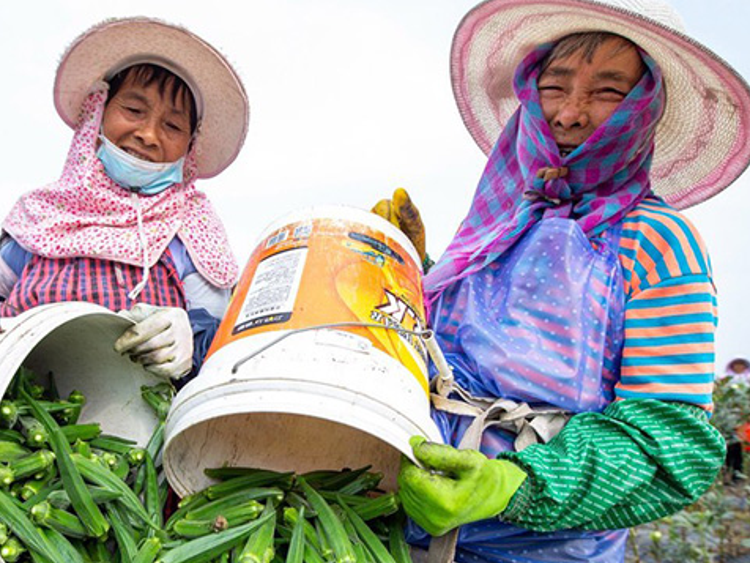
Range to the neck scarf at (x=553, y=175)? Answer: Around 851 millimeters.
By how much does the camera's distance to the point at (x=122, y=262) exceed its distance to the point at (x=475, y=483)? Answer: Around 408 millimeters.
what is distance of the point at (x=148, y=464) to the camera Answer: Around 874 millimeters.
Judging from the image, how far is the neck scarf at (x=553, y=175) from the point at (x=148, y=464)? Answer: Around 551 millimeters.
